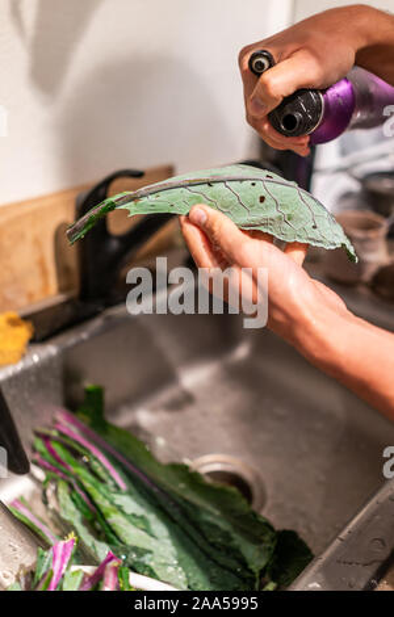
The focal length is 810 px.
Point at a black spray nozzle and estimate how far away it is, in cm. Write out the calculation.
Position in the image: (290, 106)
Endpoints: (254, 53), (310, 131)
Span in pixels = √((310 - 254)² + (131 - 53)²) = 96 px
Physical span ≈ 8.5 cm
Distance = focal length · physical span / span in pixels = 810 · 8.5 / 96 = 71.7 cm
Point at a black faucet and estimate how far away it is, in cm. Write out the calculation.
Position in the image: (95, 265)
Endpoints: (41, 340), (143, 172)
Span in pixels = √((143 - 41)² + (340 - 172)²) = 197 px
Physical span ≈ 24.0 cm
Distance = focal length · physical span / span in pixels = 810 · 24.0 / 197 = 98.7 cm
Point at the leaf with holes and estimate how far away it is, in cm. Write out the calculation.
Position in the image: (235, 202)
Endpoints: (80, 218), (338, 223)
Span in pixels = √((338 - 80)² + (223 - 218)²) = 258 px
Physical span ≈ 21.1 cm
Distance = focal length · physical span / span in pixels = 810 · 21.1 / 258 = 66.2 cm
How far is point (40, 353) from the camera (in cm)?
91.5
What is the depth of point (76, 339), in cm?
95.2
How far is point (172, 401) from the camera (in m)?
1.067
